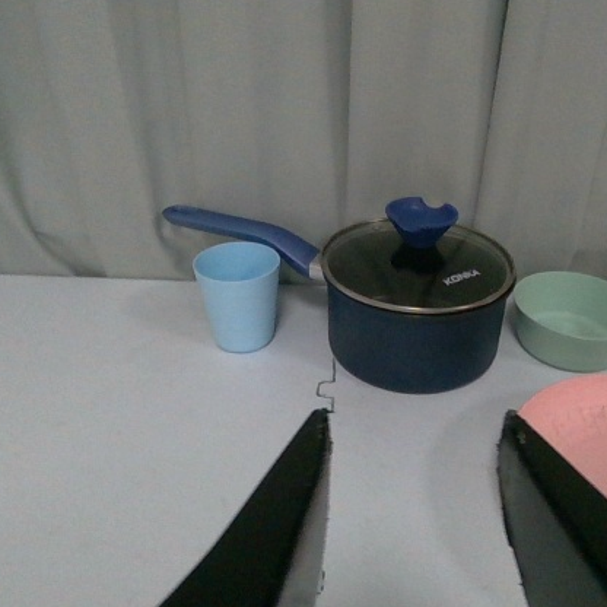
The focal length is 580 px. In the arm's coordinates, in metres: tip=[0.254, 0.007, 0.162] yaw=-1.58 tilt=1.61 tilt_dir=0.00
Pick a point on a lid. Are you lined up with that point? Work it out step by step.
Lid: pixel (464, 272)
Spot straight below the gripper: below the image
Error right in the image ≈ 0.091 m
Error up in the image ≈ 0.355 m
Image right, in the arm's axes = (cos(yaw), sin(yaw)) = (cos(-1.58), sin(-1.58)) = (-0.009, -1.000)
Image up, in the arm's axes = (-sin(yaw), cos(yaw)) = (1.000, -0.009)
Move = error right × image right + error up × image up = 0.091 × (-0.009, -1.000) + 0.355 × (1.000, -0.009) = (0.354, -0.094) m
Goal = tip + move = (0.254, 0.007) + (0.354, -0.094) = (0.608, -0.087) m
Length of the move = √(0.354² + (-0.094)²) = 0.366 m
Lined up (within 0.02 m)? 0.366 ≥ 0.02, so no
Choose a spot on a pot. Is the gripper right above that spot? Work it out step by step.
Pot: pixel (387, 330)
Spot straight below the gripper: below the image
Error right in the image ≈ 0.027 m
Error up in the image ≈ 0.316 m
Image right, in the arm's axes = (cos(yaw), sin(yaw)) = (cos(-1.58), sin(-1.58)) = (-0.009, -1.000)
Image up, in the arm's axes = (-sin(yaw), cos(yaw)) = (1.000, -0.009)
Move = error right × image right + error up × image up = 0.027 × (-0.009, -1.000) + 0.316 × (1.000, -0.009) = (0.316, -0.030) m
Goal = tip + move = (0.254, 0.007) + (0.316, -0.030) = (0.570, -0.023) m
Length of the move = √(0.316² + (-0.030)²) = 0.317 m
Lined up (within 0.02 m)? 0.317 ≥ 0.02, so no
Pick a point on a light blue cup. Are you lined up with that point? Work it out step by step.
Light blue cup: pixel (238, 323)
Spot straight below the gripper: below the image
Error right in the image ≈ -0.101 m
Error up in the image ≈ 0.368 m
Image right, in the arm's axes = (cos(yaw), sin(yaw)) = (cos(-1.58), sin(-1.58)) = (-0.009, -1.000)
Image up, in the arm's axes = (-sin(yaw), cos(yaw)) = (1.000, -0.009)
Move = error right × image right + error up × image up = -0.101 × (-0.009, -1.000) + 0.368 × (1.000, -0.009) = (0.369, 0.098) m
Goal = tip + move = (0.254, 0.007) + (0.369, 0.098) = (0.623, 0.105) m
Length of the move = √(0.369² + 0.098²) = 0.382 m
Lined up (within 0.02 m)? 0.382 ≥ 0.02, so no
